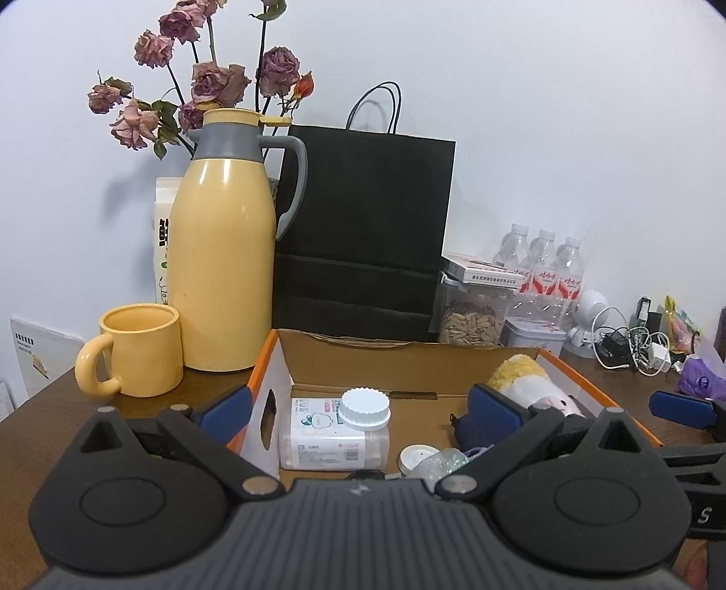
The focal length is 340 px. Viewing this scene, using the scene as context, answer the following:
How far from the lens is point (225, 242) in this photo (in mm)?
339

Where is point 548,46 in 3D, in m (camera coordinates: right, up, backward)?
(0.385, 0.527, -0.466)

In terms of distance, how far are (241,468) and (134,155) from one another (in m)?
0.732

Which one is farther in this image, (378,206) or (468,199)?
(468,199)

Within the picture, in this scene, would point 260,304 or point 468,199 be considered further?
point 468,199

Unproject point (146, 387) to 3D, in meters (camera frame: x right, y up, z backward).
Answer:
(-0.219, -0.086, -0.289)

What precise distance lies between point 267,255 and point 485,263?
0.336 m

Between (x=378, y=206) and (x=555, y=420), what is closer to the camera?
(x=555, y=420)

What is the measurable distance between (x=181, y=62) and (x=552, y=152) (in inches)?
29.76

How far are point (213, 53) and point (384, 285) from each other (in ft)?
1.454

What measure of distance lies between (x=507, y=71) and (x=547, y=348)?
514 mm

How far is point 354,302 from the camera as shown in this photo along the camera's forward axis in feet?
1.631

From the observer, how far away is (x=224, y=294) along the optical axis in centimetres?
35.2

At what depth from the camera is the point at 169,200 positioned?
1.313 feet

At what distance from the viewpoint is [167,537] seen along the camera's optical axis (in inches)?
1.54

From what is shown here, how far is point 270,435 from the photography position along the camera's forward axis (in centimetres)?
23.3

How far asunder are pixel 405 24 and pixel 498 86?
0.688 feet

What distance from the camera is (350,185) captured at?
1.522 ft

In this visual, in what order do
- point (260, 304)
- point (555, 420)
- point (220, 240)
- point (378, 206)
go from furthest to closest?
point (378, 206), point (260, 304), point (220, 240), point (555, 420)

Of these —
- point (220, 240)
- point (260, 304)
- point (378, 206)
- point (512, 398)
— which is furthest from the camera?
point (378, 206)

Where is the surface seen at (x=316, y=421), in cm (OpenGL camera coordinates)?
(-3.4, -8.9, -24.4)

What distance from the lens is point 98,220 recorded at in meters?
0.570

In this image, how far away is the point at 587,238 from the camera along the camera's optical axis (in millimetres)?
573
